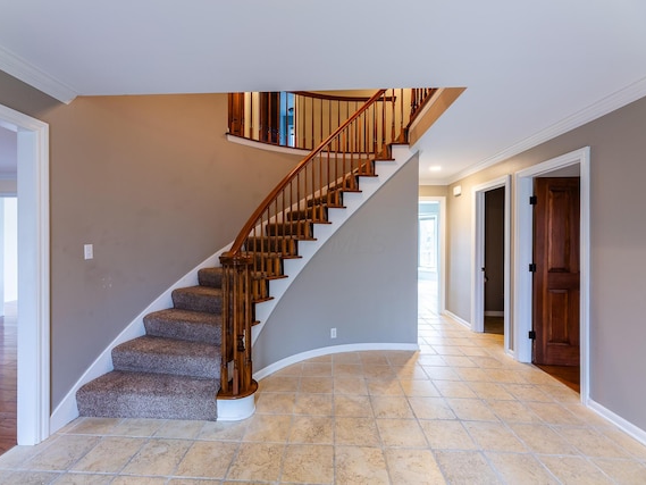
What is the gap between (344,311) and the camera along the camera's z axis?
375 centimetres

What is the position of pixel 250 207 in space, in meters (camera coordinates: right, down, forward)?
(-0.96, -0.46, 4.15)

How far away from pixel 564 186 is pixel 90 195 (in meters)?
4.50

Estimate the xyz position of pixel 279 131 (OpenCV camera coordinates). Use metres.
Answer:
(-0.66, -1.67, 4.76)

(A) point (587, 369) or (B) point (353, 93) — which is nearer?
(A) point (587, 369)

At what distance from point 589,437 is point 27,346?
12.4 feet

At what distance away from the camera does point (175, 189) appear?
10.7 ft

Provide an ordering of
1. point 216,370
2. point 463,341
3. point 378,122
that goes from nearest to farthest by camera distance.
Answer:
point 216,370 < point 463,341 < point 378,122

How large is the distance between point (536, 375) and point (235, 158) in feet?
13.4

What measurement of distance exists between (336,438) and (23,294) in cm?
224

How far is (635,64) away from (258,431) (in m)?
3.31

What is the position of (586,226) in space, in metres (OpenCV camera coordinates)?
(2.12, -0.13, 2.63)

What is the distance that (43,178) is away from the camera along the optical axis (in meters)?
2.00

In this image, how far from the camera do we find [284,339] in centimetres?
334

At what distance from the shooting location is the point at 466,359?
3.59 m

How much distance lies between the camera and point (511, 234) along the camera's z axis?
12.2 ft

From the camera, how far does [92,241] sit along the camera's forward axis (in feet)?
7.88

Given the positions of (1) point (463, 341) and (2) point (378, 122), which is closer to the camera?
(1) point (463, 341)

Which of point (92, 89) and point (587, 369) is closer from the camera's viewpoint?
point (92, 89)

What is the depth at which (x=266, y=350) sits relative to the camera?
10.3 feet

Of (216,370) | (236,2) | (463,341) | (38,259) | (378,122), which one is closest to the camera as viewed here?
(236,2)

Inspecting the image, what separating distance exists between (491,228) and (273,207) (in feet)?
12.6

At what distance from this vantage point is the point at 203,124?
3612mm
